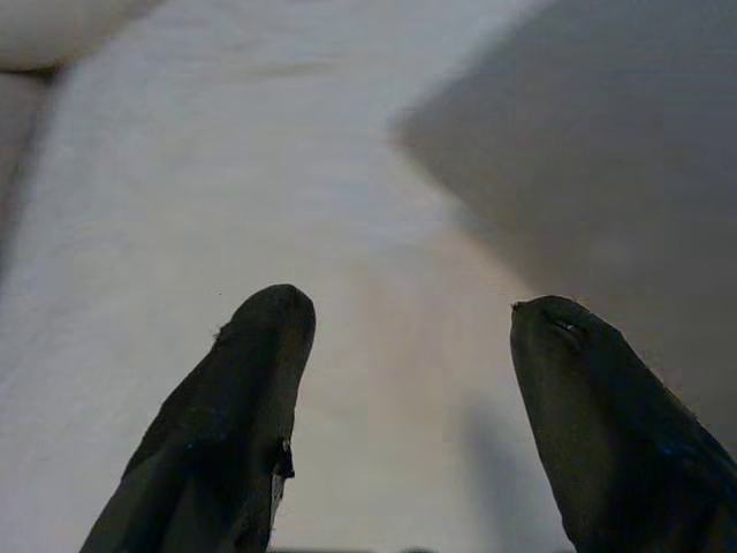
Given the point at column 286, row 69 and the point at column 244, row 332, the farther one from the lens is the point at column 286, row 69.
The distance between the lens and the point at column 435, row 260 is 27.7 centimetres.
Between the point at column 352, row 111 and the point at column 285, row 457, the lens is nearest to the point at column 285, row 457.
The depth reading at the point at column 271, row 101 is 46.4 centimetres.
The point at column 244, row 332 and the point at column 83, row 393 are 37.2 centimetres apart.
